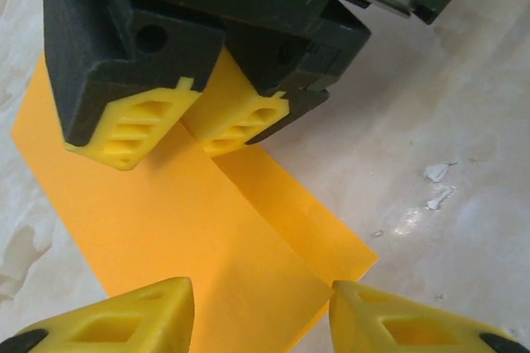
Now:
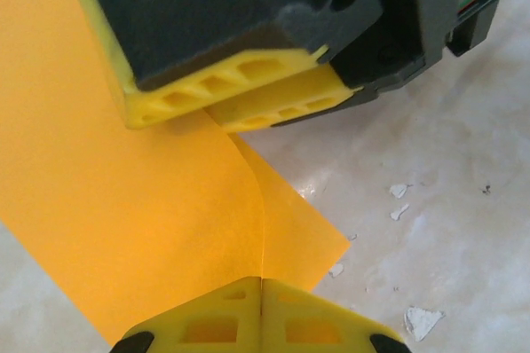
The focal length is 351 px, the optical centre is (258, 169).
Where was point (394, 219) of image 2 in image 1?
[432, 209]
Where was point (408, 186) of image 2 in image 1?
[450, 165]
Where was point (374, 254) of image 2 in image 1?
[406, 254]
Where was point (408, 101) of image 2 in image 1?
[446, 59]
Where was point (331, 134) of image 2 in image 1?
[347, 117]
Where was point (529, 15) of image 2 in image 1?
out of view
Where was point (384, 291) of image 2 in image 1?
[423, 298]
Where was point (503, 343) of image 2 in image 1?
out of view
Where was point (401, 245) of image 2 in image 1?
[444, 240]
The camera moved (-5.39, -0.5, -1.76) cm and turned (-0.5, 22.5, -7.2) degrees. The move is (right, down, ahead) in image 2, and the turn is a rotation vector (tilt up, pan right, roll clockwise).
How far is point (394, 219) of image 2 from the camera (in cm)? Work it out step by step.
Same point in image 1: (432, 209)
Lens distortion: small
With the camera's turn undone = (432, 209) rotated by (0.5, -22.5, 7.2) degrees = (277, 213)
Parallax in x = 277 - 394 = -117 px
Pixels from centre = 277 - 258 = 19 px
Depth = (focal length · move right - pixels from centre · move ahead) / parallax = (351 · (-5.39) - 19 · (-1.76)) / (-117) = (-1891.89 - (-33.44)) / (-117) = -1858.45 / (-117) = 15.9 cm
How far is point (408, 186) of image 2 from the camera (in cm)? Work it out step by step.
Same point in image 1: (450, 165)
Lens distortion: small
With the camera's turn undone = (450, 165) rotated by (0.5, -22.5, 7.2) degrees = (296, 176)
Parallax in x = 296 - 408 = -112 px
Pixels from centre = 296 - 258 = 38 px
Depth = (focal length · move right - pixels from centre · move ahead) / parallax = (351 · (-5.39) - 38 · (-1.76)) / (-112) = (-1891.89 - (-66.88)) / (-112) = -1825.01 / (-112) = 16.3 cm
